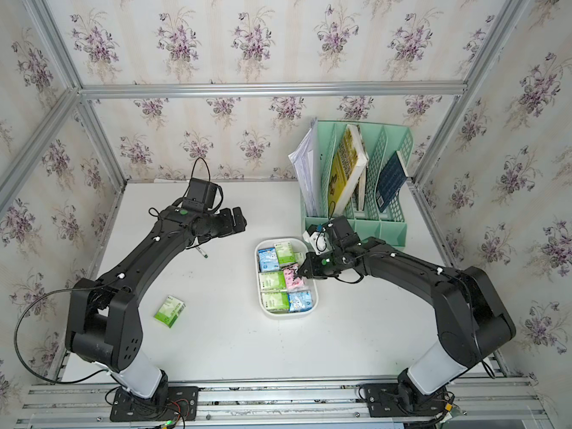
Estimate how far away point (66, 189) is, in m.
0.94
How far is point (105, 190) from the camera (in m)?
1.16
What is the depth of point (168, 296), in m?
0.90
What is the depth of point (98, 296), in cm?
47.5
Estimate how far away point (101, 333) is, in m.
0.46
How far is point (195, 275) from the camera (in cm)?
96.8
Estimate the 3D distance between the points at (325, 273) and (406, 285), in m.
0.26
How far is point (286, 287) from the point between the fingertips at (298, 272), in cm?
5.5
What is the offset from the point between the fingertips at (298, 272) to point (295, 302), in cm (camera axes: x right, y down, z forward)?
-1.0, 8.1, -1.6
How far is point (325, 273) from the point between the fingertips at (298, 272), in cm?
11.4
